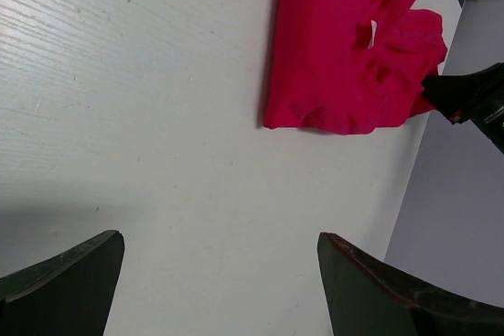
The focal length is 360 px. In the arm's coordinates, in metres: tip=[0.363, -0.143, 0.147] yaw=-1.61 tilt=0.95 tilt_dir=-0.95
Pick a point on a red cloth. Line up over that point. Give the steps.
Red cloth: at (339, 86)
Going straight down, the gripper lands at: (75, 178)
Gap right in the image ≈ 0.253 m
Gap up in the image ≈ 0.049 m
Image right, in the arm's axes = (cos(yaw), sin(yaw)) = (cos(-1.61), sin(-1.61)) = (-0.039, -0.999)
Image up, in the arm's axes = (-sin(yaw), cos(yaw)) = (0.999, -0.039)
Move = gap right × image right + gap up × image up = 0.253 × (-0.039, -0.999) + 0.049 × (0.999, -0.039) = (0.039, -0.255) m
Target = tip + move = (0.363, -0.143) + (0.039, -0.255) = (0.402, -0.398) m
Length of the move = √(0.039² + (-0.255)²) = 0.258 m
Lined up before the move (within 0.02 m)? 0.258 ≥ 0.02, so no
